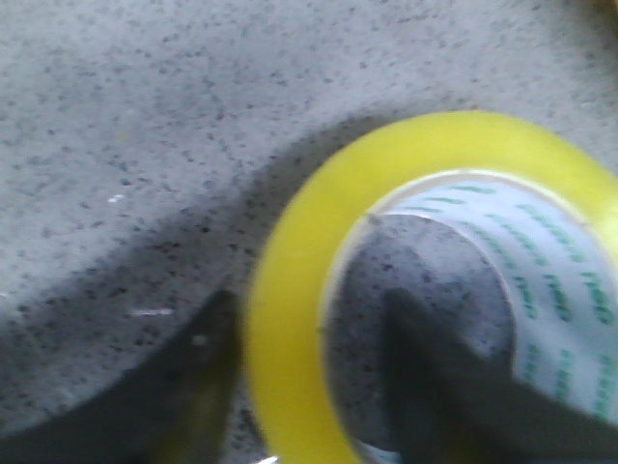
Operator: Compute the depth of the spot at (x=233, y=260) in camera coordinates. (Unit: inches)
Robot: approx. 5.7 inches
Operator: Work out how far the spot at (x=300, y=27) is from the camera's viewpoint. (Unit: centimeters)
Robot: approx. 16.3 centimeters
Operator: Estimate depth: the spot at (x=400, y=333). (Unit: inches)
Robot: approx. 3.9 inches
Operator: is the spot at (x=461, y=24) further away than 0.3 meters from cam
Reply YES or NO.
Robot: NO
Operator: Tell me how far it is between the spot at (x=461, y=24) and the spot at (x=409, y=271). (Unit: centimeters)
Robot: approx. 9.3 centimeters
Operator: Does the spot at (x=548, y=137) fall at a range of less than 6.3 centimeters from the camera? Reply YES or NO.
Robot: NO
